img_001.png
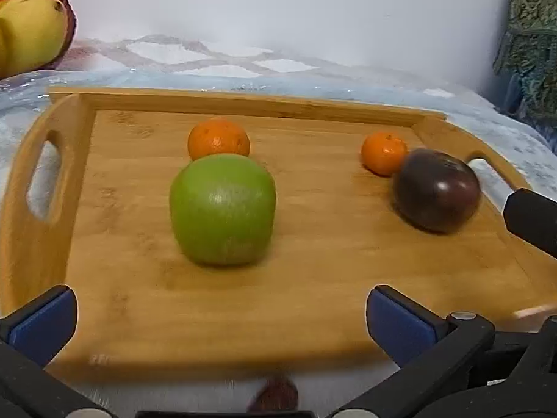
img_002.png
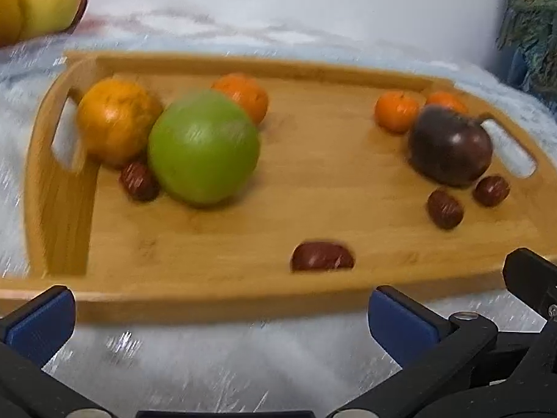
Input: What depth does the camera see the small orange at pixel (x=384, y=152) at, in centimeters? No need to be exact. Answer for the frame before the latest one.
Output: 33
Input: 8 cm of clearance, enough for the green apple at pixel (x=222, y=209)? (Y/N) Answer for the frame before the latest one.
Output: Y.
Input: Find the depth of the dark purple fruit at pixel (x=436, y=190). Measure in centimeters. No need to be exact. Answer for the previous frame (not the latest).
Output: 27
